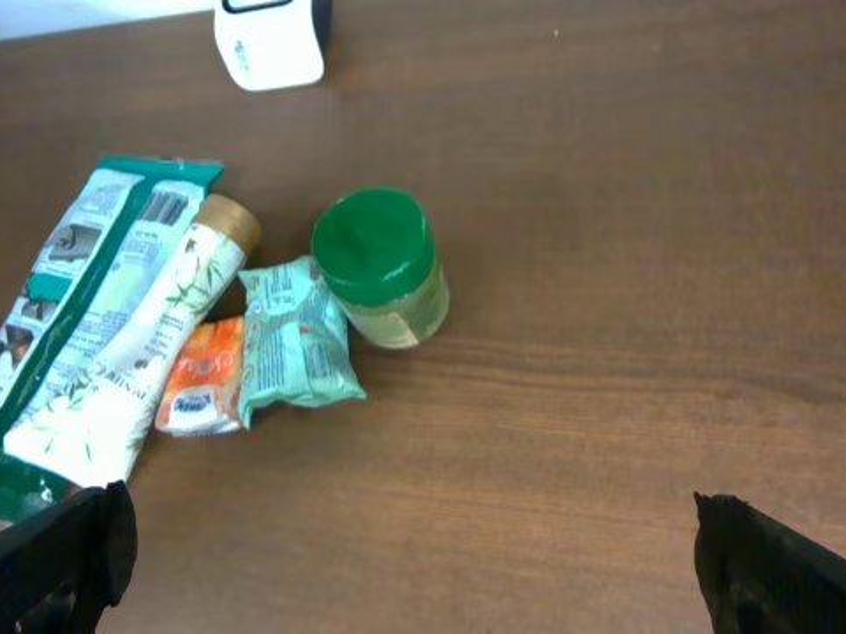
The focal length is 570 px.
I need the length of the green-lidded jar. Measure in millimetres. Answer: Tip to tip, the green-lidded jar measures about 99 mm.
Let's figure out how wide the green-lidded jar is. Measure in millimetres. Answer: For the green-lidded jar, the width is 59 mm.
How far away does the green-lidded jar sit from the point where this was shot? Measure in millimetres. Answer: The range from the camera to the green-lidded jar is 315 mm.
